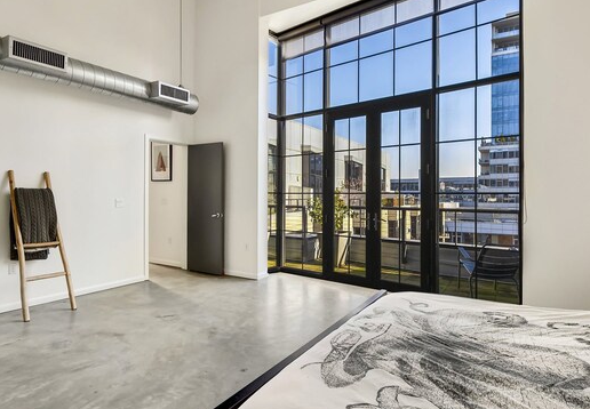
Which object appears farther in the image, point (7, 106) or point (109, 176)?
point (109, 176)

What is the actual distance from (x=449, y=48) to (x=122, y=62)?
14.1 feet

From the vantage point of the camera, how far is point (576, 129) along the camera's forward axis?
3.24m

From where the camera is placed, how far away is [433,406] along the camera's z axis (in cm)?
105

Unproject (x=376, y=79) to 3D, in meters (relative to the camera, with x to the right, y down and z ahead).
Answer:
(1.13, -1.73, 4.89)

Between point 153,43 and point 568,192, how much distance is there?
5.59m

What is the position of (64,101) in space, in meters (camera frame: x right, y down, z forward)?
(-2.78, -1.26, 4.45)

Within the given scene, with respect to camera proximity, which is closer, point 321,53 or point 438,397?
point 438,397

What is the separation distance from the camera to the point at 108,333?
337cm

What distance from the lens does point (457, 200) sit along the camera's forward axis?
4.15 m

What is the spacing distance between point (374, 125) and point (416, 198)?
1.18 metres

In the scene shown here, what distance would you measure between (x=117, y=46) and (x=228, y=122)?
69.2 inches

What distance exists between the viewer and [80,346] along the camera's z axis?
10.1 feet

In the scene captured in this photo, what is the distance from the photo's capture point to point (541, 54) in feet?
11.2

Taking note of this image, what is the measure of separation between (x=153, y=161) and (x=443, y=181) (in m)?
5.05

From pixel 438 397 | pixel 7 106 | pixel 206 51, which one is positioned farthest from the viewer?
pixel 206 51

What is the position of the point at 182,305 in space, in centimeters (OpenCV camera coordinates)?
(-129, 117, 419)

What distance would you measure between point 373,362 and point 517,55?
3941mm

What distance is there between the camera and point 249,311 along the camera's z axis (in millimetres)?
3972

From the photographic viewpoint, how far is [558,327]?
1.67m

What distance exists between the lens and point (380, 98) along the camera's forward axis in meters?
4.82

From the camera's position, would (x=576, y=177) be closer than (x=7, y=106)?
Yes

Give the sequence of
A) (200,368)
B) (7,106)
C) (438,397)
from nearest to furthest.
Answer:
1. (438,397)
2. (200,368)
3. (7,106)
